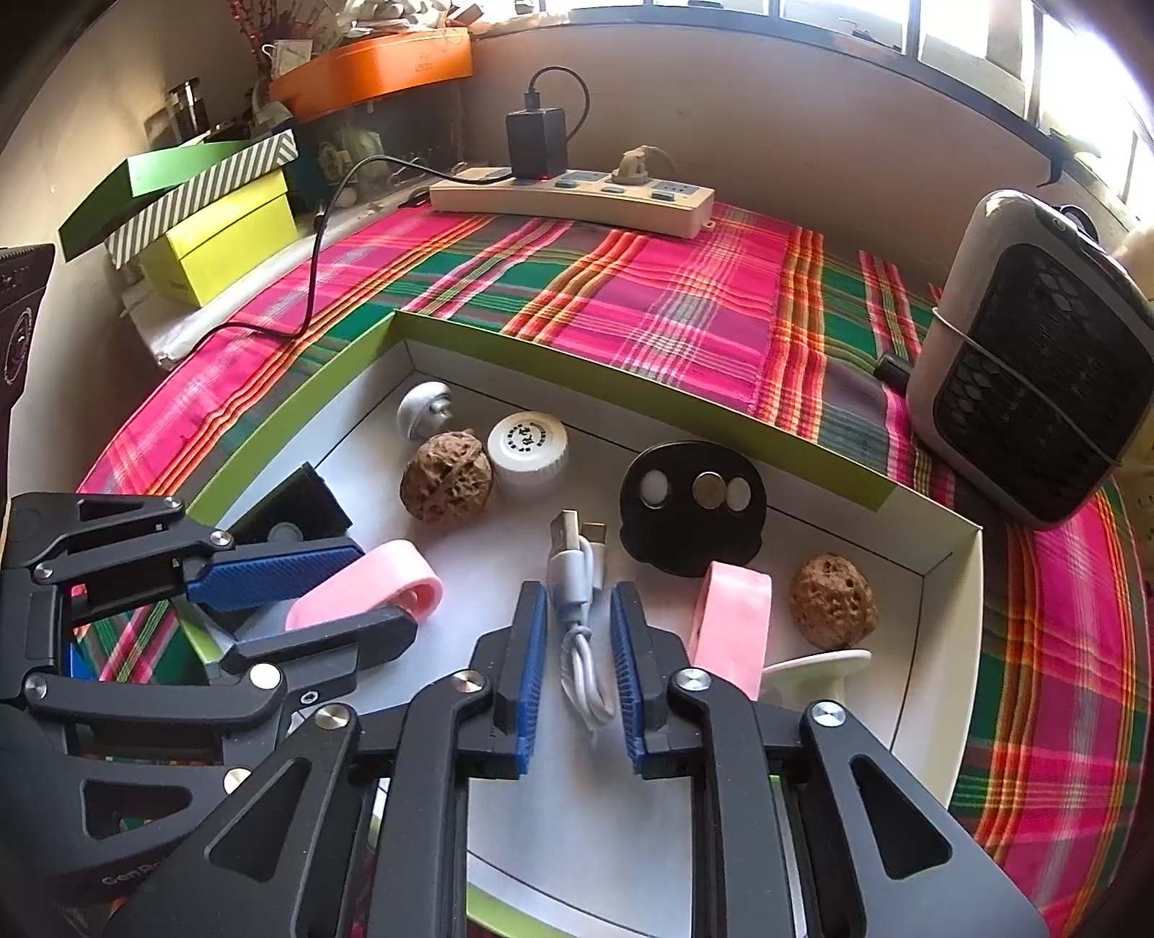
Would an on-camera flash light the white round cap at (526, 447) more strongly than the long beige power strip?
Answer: Yes
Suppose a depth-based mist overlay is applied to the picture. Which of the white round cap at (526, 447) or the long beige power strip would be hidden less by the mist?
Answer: The white round cap
